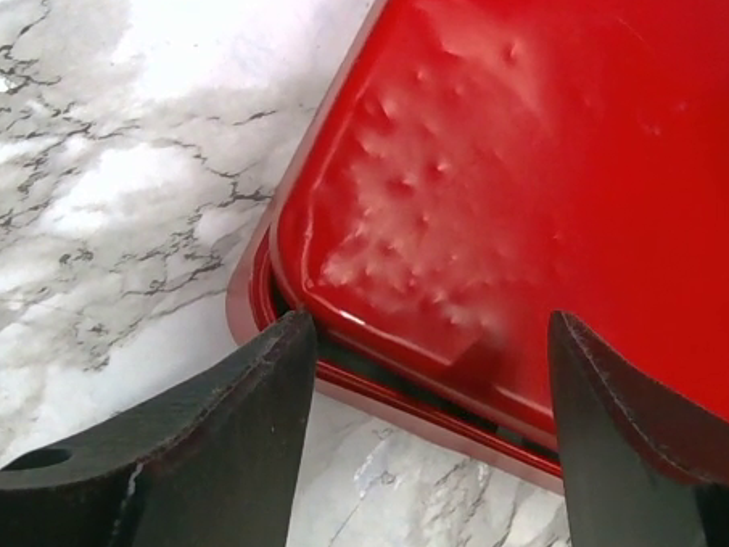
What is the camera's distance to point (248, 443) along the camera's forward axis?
10.3 centimetres

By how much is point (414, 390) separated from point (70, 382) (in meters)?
0.099

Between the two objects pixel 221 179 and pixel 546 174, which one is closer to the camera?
pixel 546 174

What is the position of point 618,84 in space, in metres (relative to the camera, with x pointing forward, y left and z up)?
(0.180, -0.069, 0.051)

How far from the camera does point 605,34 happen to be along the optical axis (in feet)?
0.596

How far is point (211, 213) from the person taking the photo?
0.219m

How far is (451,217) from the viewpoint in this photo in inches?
6.39

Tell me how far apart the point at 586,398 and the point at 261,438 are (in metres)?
0.049

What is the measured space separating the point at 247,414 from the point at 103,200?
0.130 m

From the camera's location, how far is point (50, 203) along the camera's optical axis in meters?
0.207

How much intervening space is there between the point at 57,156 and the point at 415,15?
4.36 inches

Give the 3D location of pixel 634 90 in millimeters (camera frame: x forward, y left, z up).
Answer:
(181, -74, 50)

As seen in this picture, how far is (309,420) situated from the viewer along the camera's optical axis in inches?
8.65

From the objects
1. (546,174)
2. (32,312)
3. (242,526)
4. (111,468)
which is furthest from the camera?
(32,312)

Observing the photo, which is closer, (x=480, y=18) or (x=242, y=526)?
(x=242, y=526)

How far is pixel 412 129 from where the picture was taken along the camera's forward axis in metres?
0.163

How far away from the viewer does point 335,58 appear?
0.235m
